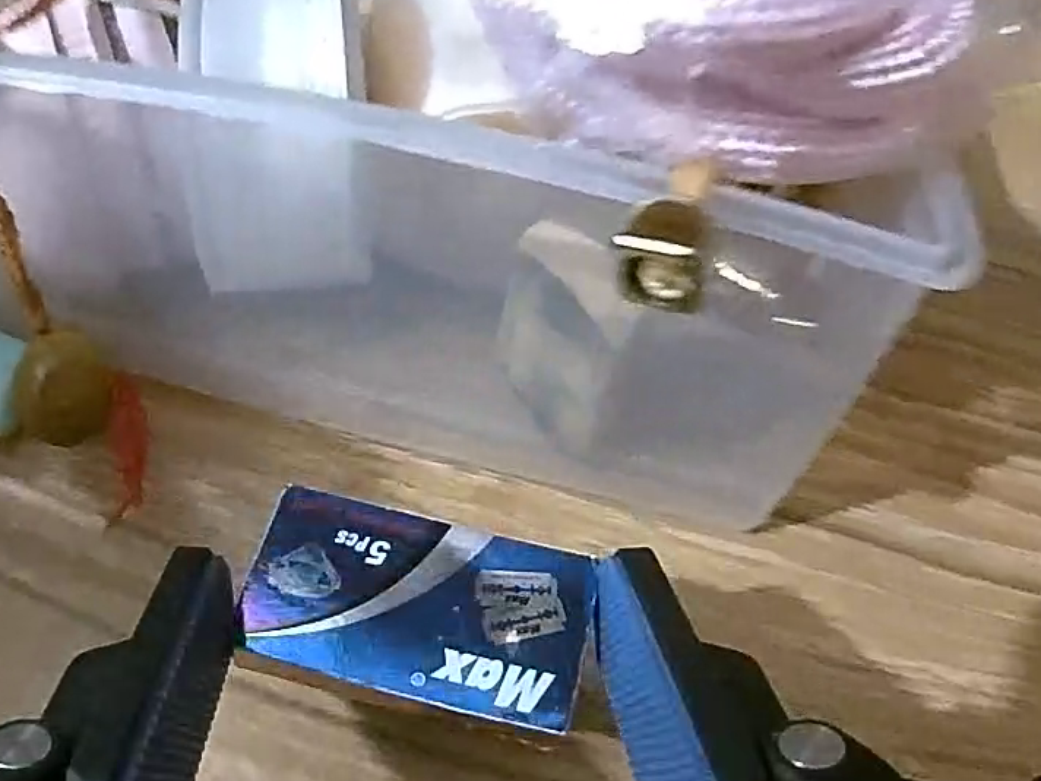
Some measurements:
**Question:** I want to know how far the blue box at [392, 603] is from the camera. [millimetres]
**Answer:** 119 mm

